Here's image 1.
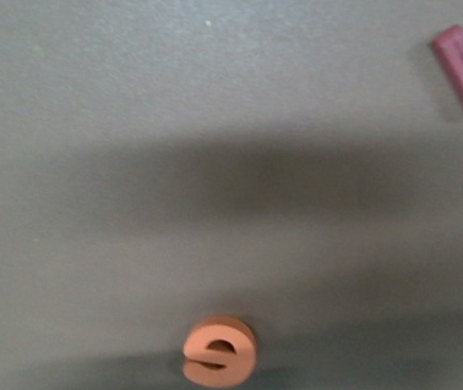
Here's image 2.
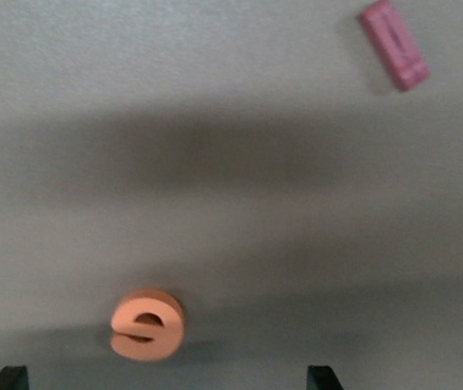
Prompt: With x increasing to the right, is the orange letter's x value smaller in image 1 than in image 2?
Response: no

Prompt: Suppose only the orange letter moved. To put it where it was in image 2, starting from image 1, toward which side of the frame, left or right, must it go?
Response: left

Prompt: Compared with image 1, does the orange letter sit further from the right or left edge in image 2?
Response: right

